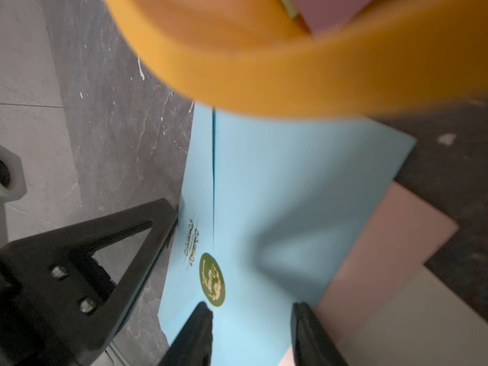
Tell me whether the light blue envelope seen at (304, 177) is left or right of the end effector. Hmm, right.
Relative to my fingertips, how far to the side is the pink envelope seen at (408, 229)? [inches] 1.8 in to the right.
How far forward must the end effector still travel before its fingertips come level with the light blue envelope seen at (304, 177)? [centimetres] 2.0 cm more.
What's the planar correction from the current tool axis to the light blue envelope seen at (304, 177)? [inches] It's 0.7 in to the right and 1.9 in up.
